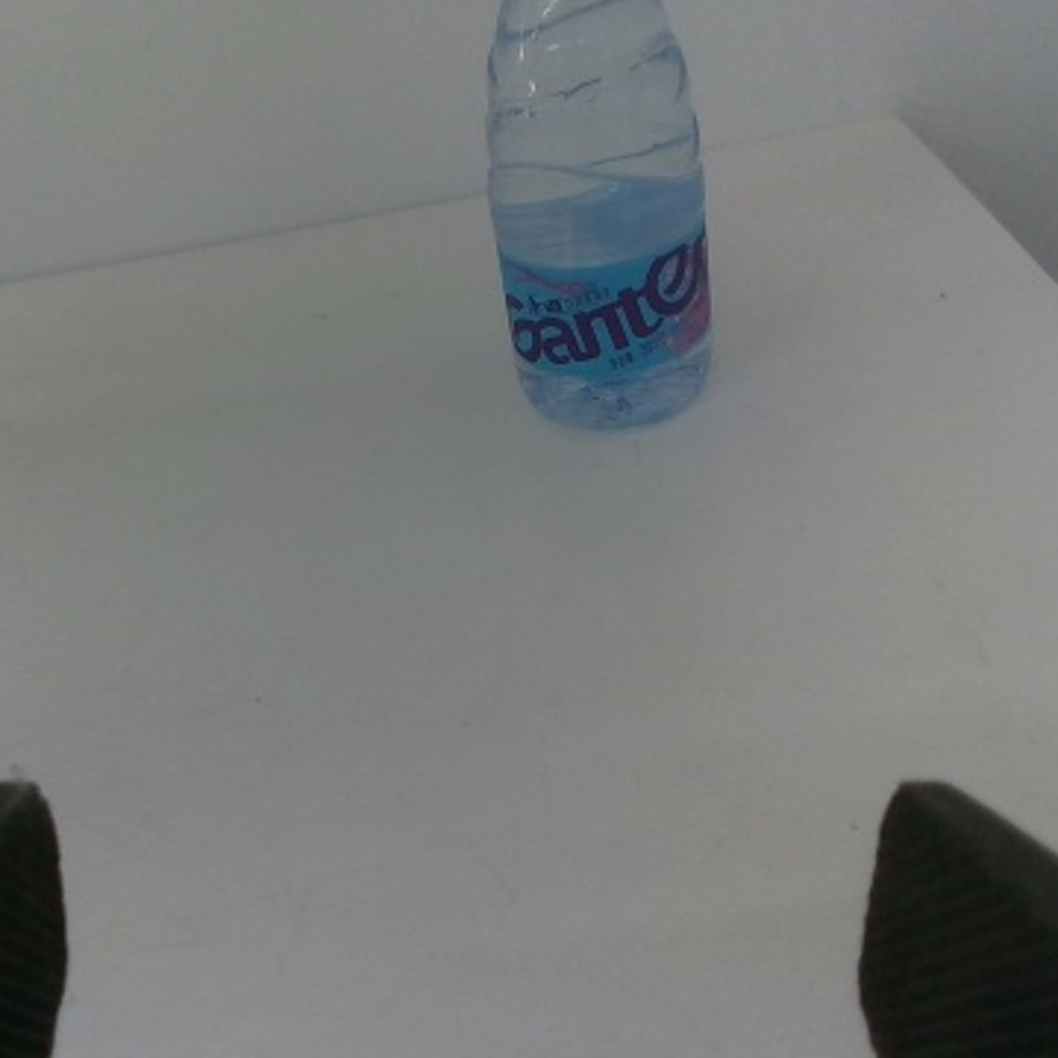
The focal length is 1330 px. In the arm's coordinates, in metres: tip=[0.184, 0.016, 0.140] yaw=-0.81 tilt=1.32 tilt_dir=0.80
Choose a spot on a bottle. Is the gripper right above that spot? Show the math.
Bottle: at (592, 133)
Where the gripper would land: below the image
Gap right in the image ≈ 0.043 m
Gap up in the image ≈ 0.290 m
Image right, in the arm's axes = (cos(yaw), sin(yaw)) = (cos(-0.81), sin(-0.81)) = (0.689, -0.724)
Image up, in the arm's axes = (-sin(yaw), cos(yaw)) = (0.724, 0.689)
Move = gap right × image right + gap up × image up = 0.043 × (0.689, -0.724) + 0.290 × (0.724, 0.689) = (0.240, 0.169) m
Goal = tip + move = (0.184, 0.016) + (0.240, 0.169) = (0.424, 0.185) m
Distance to move = √(0.240² + 0.169²) = 0.294 m
Lined up (within 0.02 m)? 0.294 ≥ 0.02, so no
